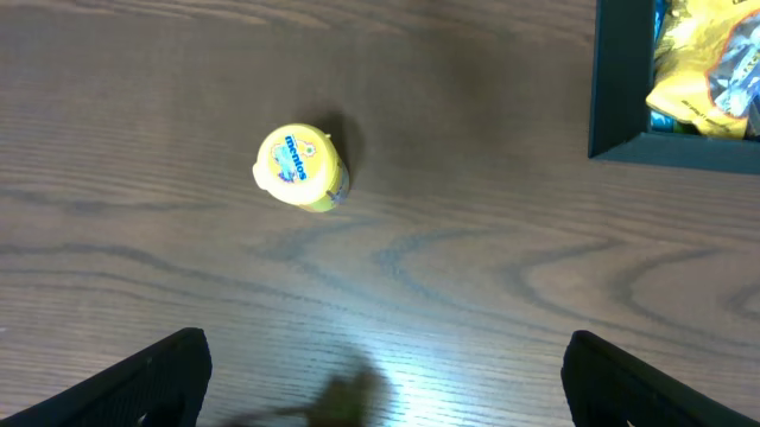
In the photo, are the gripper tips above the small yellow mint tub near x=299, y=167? No.
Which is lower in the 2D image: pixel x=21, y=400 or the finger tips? Pixel x=21, y=400 is lower in the 2D image.
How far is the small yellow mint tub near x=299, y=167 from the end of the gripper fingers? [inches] 7.4 inches in a straight line.
